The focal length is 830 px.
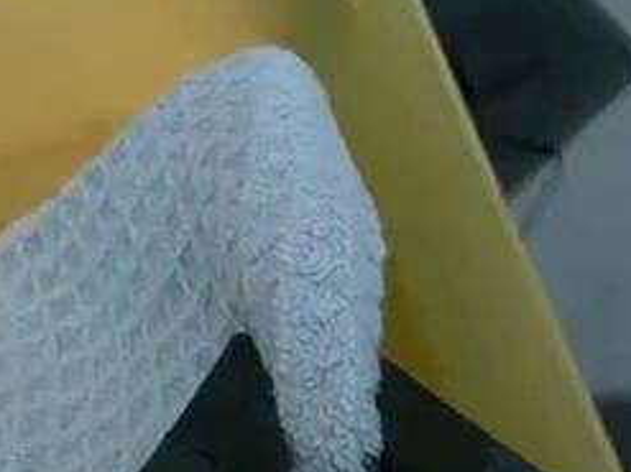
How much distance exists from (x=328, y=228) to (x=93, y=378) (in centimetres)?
5.5

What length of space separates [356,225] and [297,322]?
1.9cm

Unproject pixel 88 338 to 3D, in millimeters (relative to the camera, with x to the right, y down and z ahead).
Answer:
(-38, 17, 135)

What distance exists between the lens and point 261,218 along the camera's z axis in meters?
0.105

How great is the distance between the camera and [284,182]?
10.9 centimetres

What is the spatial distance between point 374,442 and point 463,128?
0.329ft

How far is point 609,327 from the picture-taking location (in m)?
1.205

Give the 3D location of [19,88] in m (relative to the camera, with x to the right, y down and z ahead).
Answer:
(-0.067, -0.034, 0.182)

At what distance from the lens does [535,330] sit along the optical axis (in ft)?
0.535

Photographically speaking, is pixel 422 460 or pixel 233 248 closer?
pixel 422 460

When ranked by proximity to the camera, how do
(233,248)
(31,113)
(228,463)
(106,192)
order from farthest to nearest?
(31,113)
(106,192)
(233,248)
(228,463)

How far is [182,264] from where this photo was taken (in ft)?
0.404

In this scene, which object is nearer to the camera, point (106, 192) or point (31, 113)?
point (106, 192)

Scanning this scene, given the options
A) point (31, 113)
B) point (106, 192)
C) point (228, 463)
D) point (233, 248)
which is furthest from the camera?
point (31, 113)

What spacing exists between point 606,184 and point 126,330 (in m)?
1.228

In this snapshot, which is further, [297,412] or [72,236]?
[72,236]

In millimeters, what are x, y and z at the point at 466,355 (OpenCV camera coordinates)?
(32, 26, 181)

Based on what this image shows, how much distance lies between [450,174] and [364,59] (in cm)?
3.2

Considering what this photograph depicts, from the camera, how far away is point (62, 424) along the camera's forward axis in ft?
0.440

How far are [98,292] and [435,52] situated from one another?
8.3cm

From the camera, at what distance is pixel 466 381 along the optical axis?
182mm

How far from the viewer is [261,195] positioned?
109mm

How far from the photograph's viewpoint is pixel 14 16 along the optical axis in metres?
0.160
